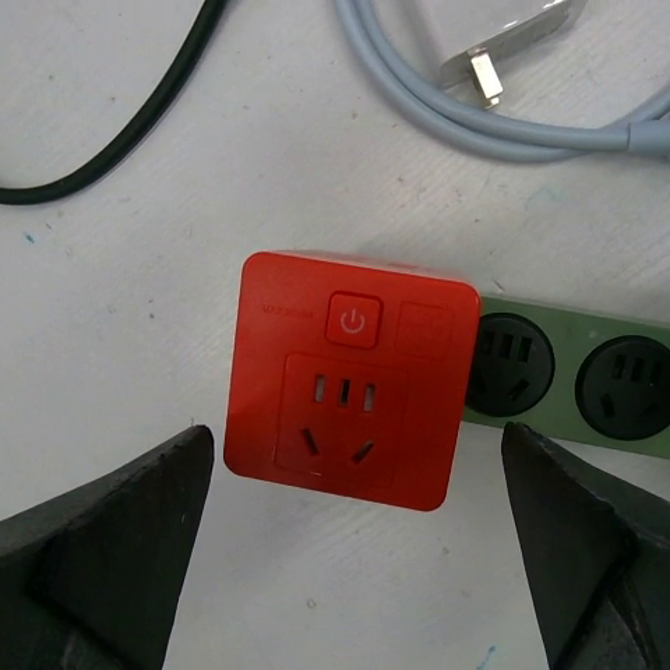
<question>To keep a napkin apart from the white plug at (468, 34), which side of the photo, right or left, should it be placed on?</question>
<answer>Left.</answer>
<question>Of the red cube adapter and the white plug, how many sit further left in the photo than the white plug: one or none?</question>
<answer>One.</answer>
